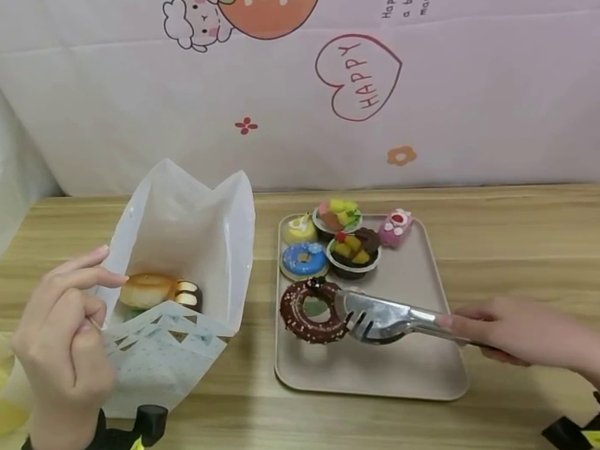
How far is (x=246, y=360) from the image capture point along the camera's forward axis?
1.728 ft

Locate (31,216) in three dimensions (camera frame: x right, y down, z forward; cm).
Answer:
(-51.3, -1.9, 71.1)

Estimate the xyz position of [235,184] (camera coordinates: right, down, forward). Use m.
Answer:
(-0.070, -0.050, 0.443)

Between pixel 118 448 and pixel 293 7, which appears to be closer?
pixel 118 448

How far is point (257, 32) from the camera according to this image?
0.522m

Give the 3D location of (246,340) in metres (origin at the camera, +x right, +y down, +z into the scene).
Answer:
(-0.073, 0.172, 0.549)

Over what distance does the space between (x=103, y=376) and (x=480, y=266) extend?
568 mm

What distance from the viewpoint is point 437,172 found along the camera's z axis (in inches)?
29.35

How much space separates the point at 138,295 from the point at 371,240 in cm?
32.2

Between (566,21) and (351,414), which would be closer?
(351,414)

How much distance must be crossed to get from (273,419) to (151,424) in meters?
0.193

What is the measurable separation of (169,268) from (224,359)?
15.5 cm

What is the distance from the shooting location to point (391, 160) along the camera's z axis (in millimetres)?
713

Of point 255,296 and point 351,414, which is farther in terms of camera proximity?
point 255,296

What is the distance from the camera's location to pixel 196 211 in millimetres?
423

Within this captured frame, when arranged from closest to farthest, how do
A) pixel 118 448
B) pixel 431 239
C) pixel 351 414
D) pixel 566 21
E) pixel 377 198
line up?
pixel 118 448
pixel 351 414
pixel 566 21
pixel 431 239
pixel 377 198

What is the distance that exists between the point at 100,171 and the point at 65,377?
1.839 ft

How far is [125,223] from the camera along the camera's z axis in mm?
319

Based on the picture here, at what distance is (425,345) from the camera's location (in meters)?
0.542

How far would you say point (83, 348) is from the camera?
0.751 feet

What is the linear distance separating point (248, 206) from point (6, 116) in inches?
19.89

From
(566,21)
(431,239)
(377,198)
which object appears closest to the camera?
(566,21)

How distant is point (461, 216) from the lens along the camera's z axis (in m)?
0.735
